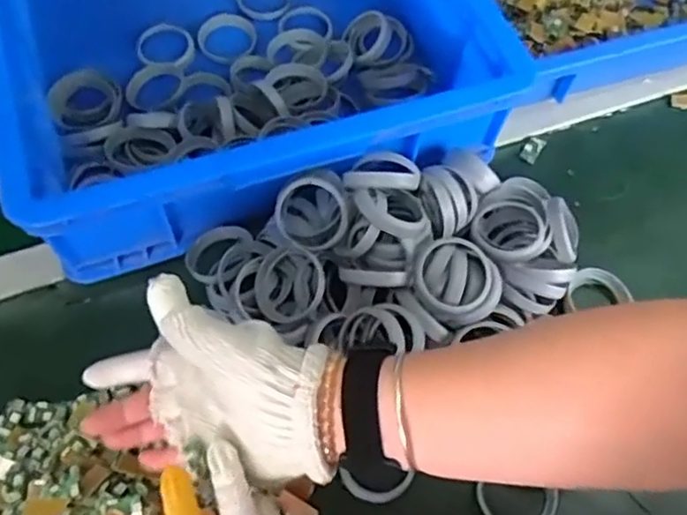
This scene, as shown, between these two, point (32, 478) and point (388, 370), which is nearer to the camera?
point (388, 370)

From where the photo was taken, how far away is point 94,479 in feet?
1.550

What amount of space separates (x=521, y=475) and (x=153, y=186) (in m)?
0.320

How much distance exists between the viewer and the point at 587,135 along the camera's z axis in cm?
67.3

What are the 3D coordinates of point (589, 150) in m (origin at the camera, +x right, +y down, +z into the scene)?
(0.247, -0.108, 0.666)

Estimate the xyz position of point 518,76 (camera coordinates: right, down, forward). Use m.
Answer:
(0.145, -0.150, 0.548)

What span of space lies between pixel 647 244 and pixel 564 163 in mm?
111

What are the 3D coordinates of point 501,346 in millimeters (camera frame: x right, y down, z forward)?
(81, 45, 340)

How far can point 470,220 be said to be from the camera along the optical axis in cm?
55.0

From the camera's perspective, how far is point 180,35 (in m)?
0.704

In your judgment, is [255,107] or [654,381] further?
[255,107]

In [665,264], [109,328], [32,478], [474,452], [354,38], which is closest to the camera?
[474,452]

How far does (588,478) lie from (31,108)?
0.549 m

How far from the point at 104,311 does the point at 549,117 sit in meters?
0.467

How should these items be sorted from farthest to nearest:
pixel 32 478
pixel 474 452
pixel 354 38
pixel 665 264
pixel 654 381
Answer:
pixel 354 38
pixel 665 264
pixel 32 478
pixel 474 452
pixel 654 381

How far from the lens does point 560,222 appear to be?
0.569m

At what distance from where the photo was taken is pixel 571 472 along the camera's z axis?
1.061 ft

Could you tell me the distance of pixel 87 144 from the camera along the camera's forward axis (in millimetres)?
603

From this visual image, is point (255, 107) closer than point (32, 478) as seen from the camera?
No

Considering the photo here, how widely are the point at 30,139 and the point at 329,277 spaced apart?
10.94 inches

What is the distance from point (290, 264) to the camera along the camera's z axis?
0.539 metres

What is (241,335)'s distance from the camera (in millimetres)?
383

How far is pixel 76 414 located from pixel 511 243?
1.265 ft
